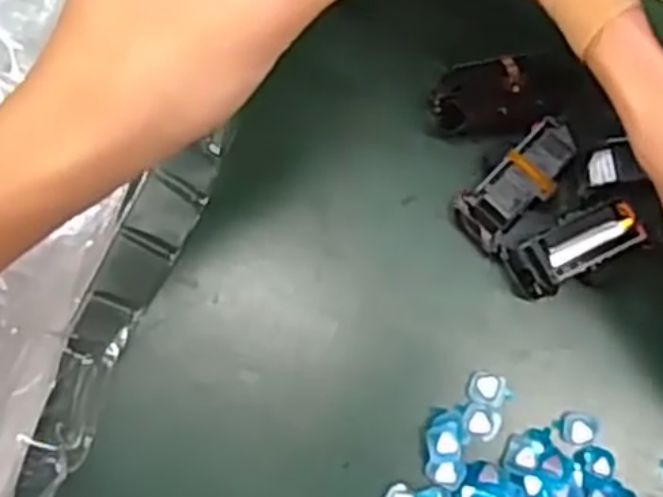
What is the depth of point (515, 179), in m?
0.31
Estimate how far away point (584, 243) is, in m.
0.30
